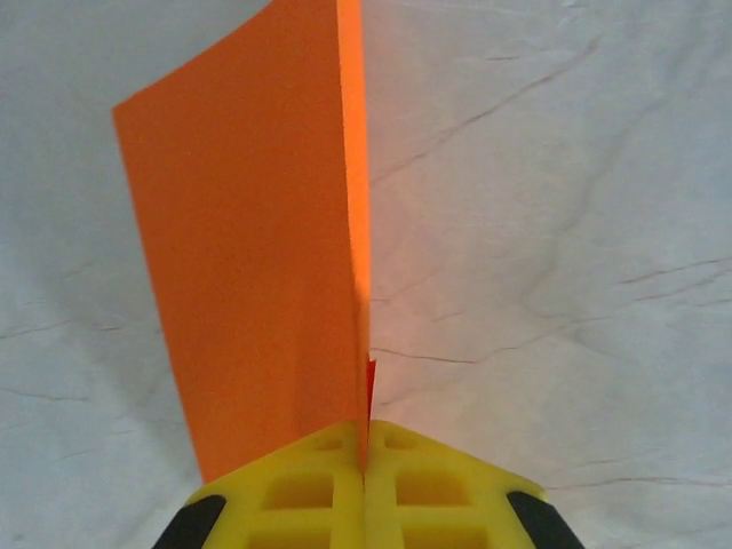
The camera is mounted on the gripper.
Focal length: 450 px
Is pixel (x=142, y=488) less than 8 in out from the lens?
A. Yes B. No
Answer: A. Yes
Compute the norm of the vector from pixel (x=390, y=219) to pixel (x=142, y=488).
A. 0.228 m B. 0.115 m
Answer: B. 0.115 m
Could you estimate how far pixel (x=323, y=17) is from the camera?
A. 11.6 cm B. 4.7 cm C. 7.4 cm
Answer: A. 11.6 cm
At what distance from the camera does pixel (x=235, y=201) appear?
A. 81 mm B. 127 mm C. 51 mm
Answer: B. 127 mm
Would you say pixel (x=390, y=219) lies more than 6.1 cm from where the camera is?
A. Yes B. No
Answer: A. Yes
